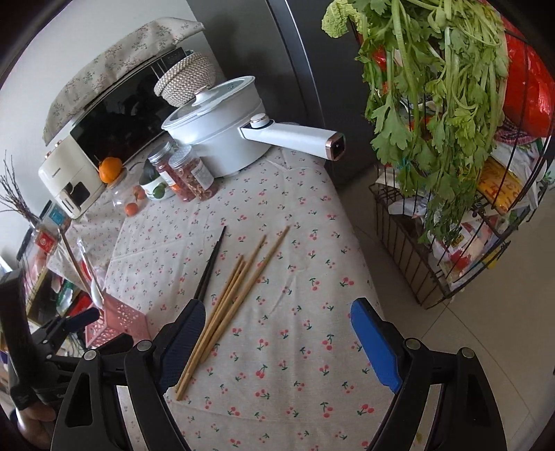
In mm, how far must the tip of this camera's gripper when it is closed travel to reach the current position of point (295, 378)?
134

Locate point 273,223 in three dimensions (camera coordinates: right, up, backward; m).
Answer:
(-0.010, 0.034, -0.346)

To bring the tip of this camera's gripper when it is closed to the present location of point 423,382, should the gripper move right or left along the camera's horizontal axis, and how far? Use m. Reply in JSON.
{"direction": "right", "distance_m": 0.048}

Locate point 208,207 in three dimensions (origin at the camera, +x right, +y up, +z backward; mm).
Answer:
(-149, 78, -428)

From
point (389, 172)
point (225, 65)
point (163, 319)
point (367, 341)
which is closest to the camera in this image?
point (367, 341)

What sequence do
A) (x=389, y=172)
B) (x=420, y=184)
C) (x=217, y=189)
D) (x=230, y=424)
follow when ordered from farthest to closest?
(x=217, y=189)
(x=389, y=172)
(x=230, y=424)
(x=420, y=184)

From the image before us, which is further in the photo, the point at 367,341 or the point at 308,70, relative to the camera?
the point at 308,70

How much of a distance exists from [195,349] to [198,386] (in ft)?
0.18

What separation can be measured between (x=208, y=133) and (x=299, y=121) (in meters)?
0.35

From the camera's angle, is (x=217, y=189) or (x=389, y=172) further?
(x=217, y=189)

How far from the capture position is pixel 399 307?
477 millimetres

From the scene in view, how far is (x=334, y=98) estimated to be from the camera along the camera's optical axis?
1.536ft

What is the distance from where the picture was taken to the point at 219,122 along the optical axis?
345mm

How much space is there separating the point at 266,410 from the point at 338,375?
0.295 ft

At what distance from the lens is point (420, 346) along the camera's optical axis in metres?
0.07

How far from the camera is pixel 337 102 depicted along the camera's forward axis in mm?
480

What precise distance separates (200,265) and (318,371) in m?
0.25

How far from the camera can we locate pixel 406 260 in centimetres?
42.0

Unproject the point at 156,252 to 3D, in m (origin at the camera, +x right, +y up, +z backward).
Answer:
(-0.265, -0.016, -0.408)

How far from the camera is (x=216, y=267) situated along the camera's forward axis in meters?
0.33

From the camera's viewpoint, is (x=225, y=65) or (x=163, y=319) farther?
(x=225, y=65)

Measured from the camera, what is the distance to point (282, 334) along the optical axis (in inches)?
9.47

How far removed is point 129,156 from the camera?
53.7 centimetres

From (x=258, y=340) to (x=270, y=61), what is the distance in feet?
2.25

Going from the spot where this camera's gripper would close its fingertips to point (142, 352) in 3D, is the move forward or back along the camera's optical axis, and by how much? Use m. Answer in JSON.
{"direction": "back", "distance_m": 0.065}

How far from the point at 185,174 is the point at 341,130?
0.45 metres

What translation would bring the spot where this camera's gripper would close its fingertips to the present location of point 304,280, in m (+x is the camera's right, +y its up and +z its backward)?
(0.032, -0.009, -0.143)
